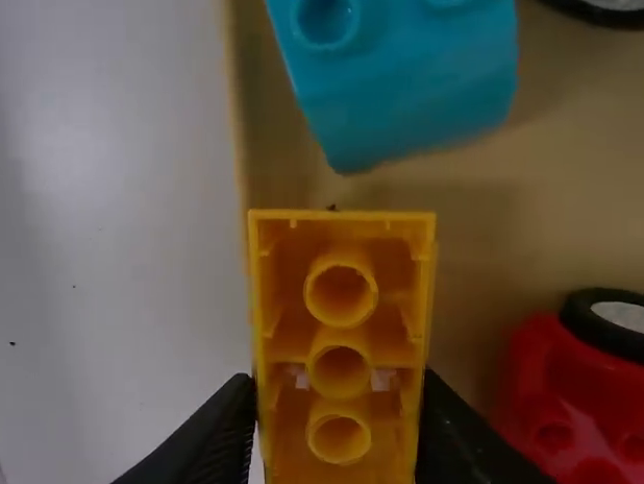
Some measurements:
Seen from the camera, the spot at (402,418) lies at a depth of 3.2 in.
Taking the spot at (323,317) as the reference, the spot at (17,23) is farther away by 0.8 in.
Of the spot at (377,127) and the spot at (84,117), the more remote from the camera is the spot at (84,117).
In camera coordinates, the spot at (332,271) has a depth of 3.2 in.
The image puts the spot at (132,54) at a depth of 3.7 in.
